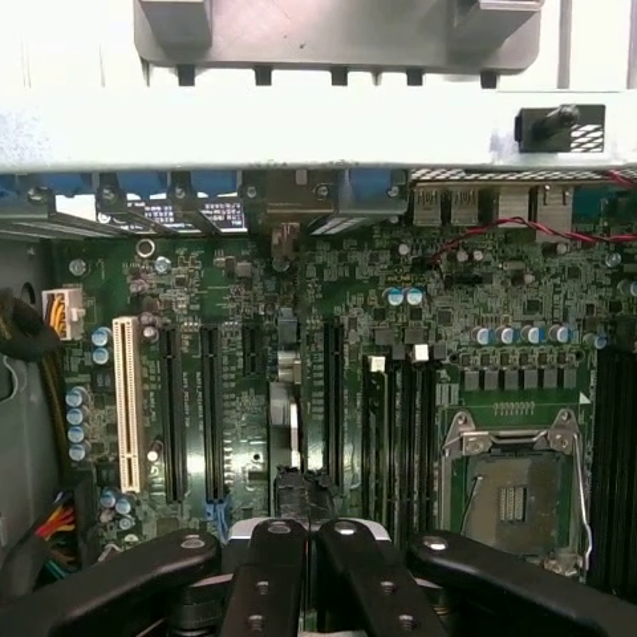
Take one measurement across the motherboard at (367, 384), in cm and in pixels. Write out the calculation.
True size ≈ 27.3 cm
Edge pixels: (69, 389), (599, 381)
Apparent size = √((599 − 69)² + (389 − 381)²) = 530 px
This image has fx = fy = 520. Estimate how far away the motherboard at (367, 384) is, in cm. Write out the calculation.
Depth = focal length × true size ÷ apparent size = 520 × 27.3 ÷ 530 = 26.8 cm
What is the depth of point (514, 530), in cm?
27.8
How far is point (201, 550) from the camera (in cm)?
9.7
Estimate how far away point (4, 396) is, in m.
0.219
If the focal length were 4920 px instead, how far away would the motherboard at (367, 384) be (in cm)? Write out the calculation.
Depth = focal length × true size ÷ apparent size = 4920 × 27.3 ÷ 530 = 253.4 cm
